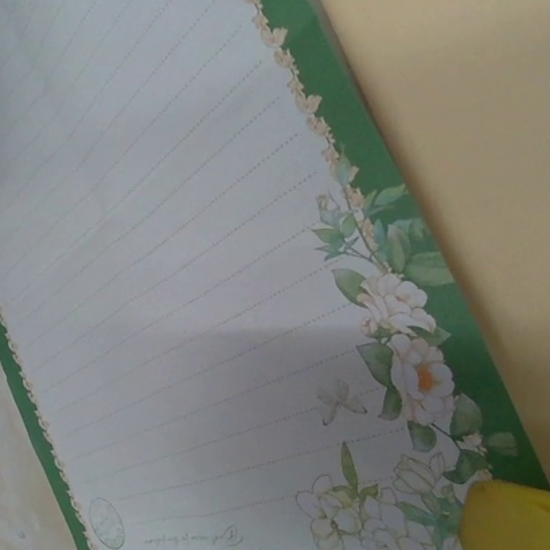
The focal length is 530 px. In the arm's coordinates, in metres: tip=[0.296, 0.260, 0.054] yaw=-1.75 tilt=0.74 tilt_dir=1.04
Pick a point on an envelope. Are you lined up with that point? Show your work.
Envelope: at (496, 182)
Spot straight below the gripper: (321, 427)
Offset right in the picture: about 0.031 m
Offset up in the picture: about 0.057 m
Picture right, in the arm's axes = (cos(yaw), sin(yaw)) = (cos(-1.75), sin(-1.75)) = (-0.178, -0.984)
Picture up, in the arm's axes = (-sin(yaw), cos(yaw)) = (0.984, -0.178)
Move = offset right * picture right + offset up * picture up = 0.031 * (-0.178, -0.984) + 0.057 * (0.984, -0.178) = (0.051, -0.041) m
Goal = tip + move = (0.296, 0.260) + (0.051, -0.041) = (0.347, 0.219) m
Distance to move = sqrt(0.051^2 + (-0.041)^2) = 0.065 m
Lined up (within 0.02 m)? 0.065 >= 0.02, so no
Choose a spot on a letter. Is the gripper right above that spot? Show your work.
Letter: at (175, 289)
Spot straight below the gripper: (321, 427)
Offset right in the picture: about -0.046 m
Offset up in the picture: about 0.028 m
Picture right, in the arm's axes = (cos(yaw), sin(yaw)) = (cos(-1.75), sin(-1.75)) = (-0.178, -0.984)
Picture up, in the arm's axes = (-sin(yaw), cos(yaw)) = (0.984, -0.178)
Move = offset right * picture right + offset up * picture up = -0.046 * (-0.178, -0.984) + 0.028 * (0.984, -0.178) = (0.036, 0.040) m
Goal = tip + move = (0.296, 0.260) + (0.036, 0.040) = (0.332, 0.300) m
Distance to move = sqrt(0.036^2 + 0.040^2) = 0.054 m
Lined up (within 0.02 m)? 0.054 >= 0.02, so no
